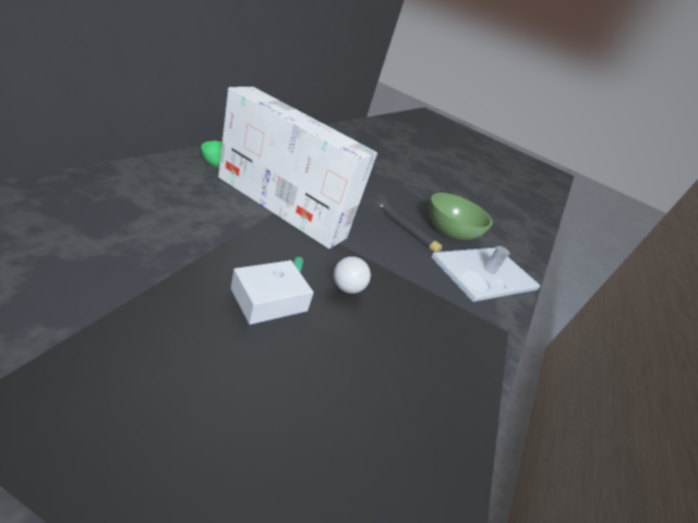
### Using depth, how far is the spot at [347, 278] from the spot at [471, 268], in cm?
21.9

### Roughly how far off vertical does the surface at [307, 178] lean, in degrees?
0

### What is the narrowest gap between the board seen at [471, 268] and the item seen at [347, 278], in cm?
14.3

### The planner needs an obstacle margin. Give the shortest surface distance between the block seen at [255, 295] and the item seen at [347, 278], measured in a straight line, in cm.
4.1

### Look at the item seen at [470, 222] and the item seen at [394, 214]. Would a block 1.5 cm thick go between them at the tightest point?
Yep

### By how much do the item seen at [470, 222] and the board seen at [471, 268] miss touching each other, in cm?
1.7

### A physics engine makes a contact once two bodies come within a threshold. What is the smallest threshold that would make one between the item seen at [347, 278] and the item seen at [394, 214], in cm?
15.7

